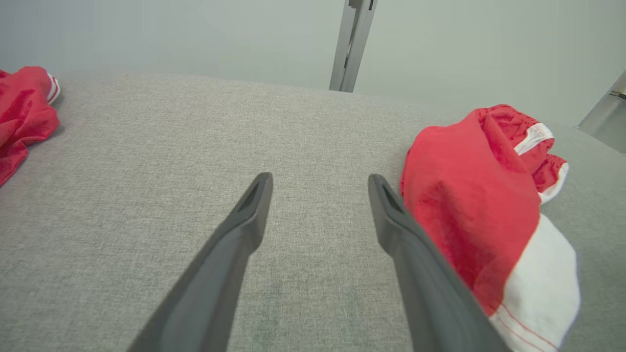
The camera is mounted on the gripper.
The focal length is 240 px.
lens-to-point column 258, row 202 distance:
0.087 m.
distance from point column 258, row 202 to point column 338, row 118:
0.244 m.
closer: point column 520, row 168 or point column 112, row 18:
Point column 520, row 168.
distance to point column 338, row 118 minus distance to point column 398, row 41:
-0.318 m.
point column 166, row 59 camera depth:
0.600 m.
